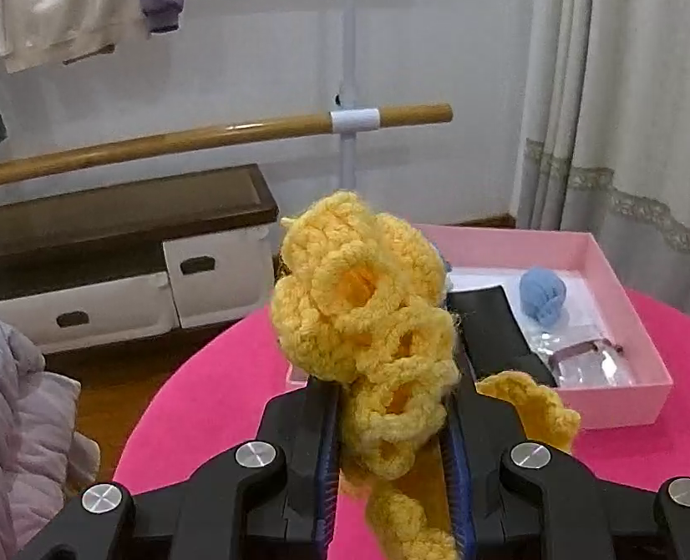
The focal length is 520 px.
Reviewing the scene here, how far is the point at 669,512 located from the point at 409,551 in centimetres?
5.0

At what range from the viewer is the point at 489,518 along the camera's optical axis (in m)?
0.070

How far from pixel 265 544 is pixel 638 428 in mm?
447

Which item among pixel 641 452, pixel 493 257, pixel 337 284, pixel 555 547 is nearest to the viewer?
pixel 555 547

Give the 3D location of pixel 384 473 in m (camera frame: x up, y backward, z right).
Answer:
(-0.036, -0.094, 0.007)

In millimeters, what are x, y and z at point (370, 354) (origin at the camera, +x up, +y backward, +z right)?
(-13, -93, 4)

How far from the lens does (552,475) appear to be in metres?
0.072

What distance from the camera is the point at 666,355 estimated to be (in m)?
0.484

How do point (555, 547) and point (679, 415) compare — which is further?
point (679, 415)

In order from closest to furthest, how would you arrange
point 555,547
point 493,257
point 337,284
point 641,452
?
point 555,547 < point 337,284 < point 641,452 < point 493,257

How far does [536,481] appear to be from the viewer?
2.80 inches

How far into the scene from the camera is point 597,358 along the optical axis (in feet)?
1.597

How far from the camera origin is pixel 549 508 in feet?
0.214

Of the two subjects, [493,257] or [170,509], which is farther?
[493,257]

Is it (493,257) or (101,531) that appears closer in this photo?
(101,531)

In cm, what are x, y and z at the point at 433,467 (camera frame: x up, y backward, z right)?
(-3.8, -10.1, 1.7)

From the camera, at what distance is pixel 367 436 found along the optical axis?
0.298 ft

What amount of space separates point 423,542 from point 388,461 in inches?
0.73

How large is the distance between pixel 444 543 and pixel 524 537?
29mm

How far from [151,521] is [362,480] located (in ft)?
0.152

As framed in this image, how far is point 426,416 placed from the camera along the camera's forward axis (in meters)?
0.091

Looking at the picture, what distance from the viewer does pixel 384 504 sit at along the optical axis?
0.327ft

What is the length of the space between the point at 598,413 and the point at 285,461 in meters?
0.402
